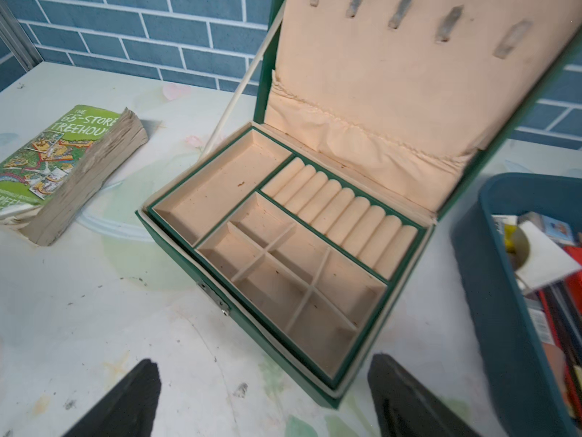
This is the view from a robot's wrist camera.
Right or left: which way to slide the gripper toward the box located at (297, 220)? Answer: right
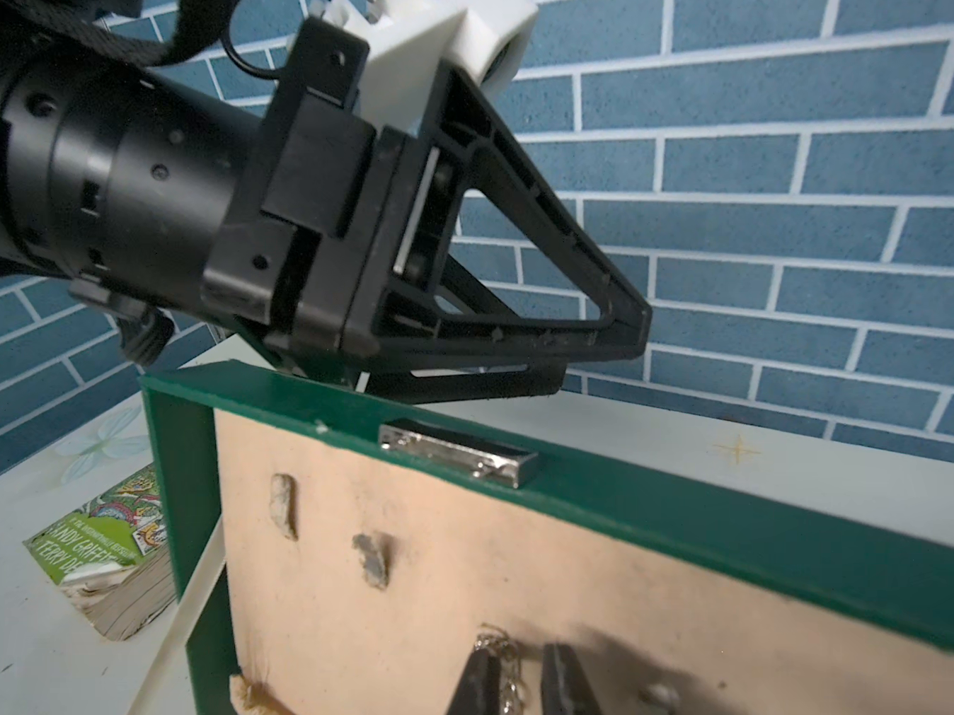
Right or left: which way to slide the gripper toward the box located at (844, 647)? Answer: right
